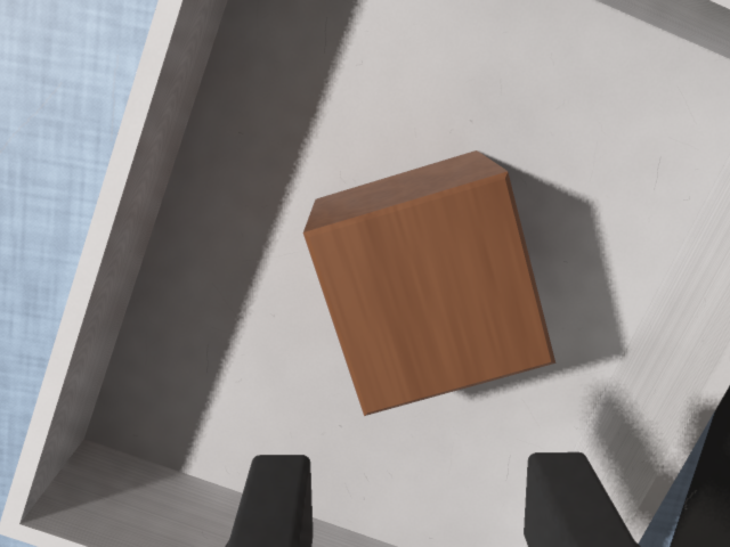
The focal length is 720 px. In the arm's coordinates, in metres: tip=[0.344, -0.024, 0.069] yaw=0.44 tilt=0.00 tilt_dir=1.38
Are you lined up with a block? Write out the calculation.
Block: pixel (429, 282)
Where the gripper would land: (396, 329)
Gap right in the picture ≈ 0.009 m
Gap up in the picture ≈ 0.014 m
Picture right, in the arm's axes = (cos(yaw), sin(yaw)) = (cos(0.44), sin(0.44)) = (0.905, 0.426)
Picture up, in the arm's axes = (-sin(yaw), cos(yaw)) = (-0.426, 0.905)
Move = gap right * picture right + gap up * picture up = 0.009 * (0.905, 0.426) + 0.014 * (-0.426, 0.905) = (0.002, 0.017) m
Target = tip + move = (0.344, -0.024) + (0.002, 0.017) = (0.346, -0.007) m
Distance to move = sqrt(0.002^2 + 0.017^2) = 0.017 m
Lined up (within 0.02 m)? 0.017 < 0.02, so yes
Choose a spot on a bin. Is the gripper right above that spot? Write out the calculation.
Bin: pixel (315, 99)
Where the gripper would land: (396, 329)
Gap right in the picture ≈ -0.023 m
Gap up in the picture ≈ 0.058 m
Picture right, in the arm's axes = (cos(yaw), sin(yaw)) = (cos(0.44), sin(0.44)) = (0.905, 0.426)
Picture up, in the arm's axes = (-sin(yaw), cos(yaw)) = (-0.426, 0.905)
Move = gap right * picture right + gap up * picture up = -0.023 * (0.905, 0.426) + 0.058 * (-0.426, 0.905) = (-0.046, 0.043) m
Target = tip + move = (0.344, -0.024) + (-0.046, 0.043) = (0.298, 0.019) m
Distance to move = sqrt((-0.046)^2 + 0.043^2) = 0.063 m
Lined up (within 0.02 m)? 0.063 >= 0.02, so no
